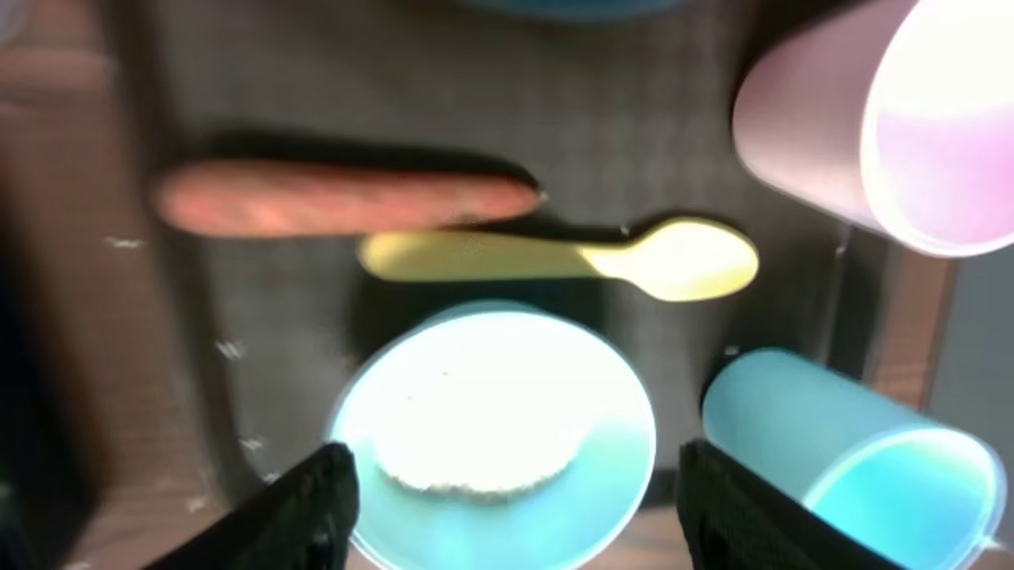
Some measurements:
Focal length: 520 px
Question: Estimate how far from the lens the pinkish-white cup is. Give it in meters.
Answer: The pinkish-white cup sits about 0.125 metres away.

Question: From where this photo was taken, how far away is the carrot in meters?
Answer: The depth is 0.166 metres.

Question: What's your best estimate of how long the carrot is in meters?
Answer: It's 0.132 metres long.

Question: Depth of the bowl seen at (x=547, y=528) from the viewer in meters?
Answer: Close to 0.218 metres.

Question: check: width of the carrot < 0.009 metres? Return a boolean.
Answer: False

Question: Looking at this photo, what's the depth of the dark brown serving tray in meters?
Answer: Roughly 0.189 metres.

